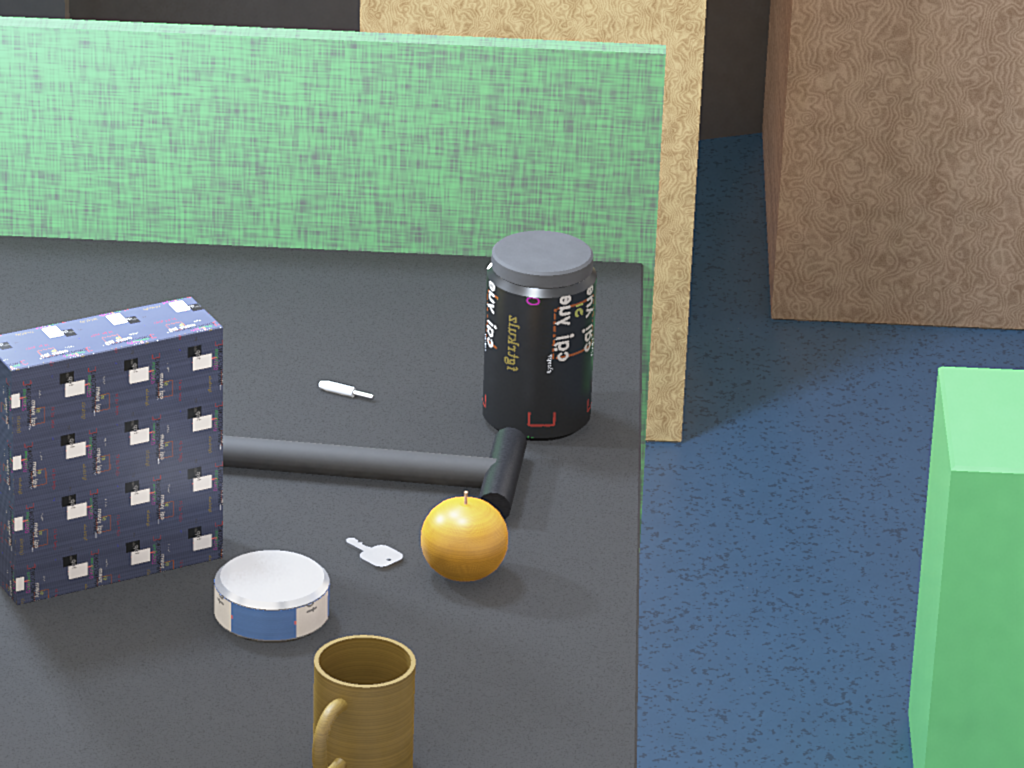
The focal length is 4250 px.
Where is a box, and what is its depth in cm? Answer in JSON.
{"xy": [110, 449], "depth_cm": 314.9}
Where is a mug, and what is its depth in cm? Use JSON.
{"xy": [363, 704], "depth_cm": 292.1}
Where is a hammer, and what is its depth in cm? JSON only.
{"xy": [390, 464], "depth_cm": 334.3}
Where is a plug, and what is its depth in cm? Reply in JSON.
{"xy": [343, 390], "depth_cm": 348.3}
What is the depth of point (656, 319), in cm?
526.2
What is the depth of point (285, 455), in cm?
335.1
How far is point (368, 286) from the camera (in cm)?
367.2
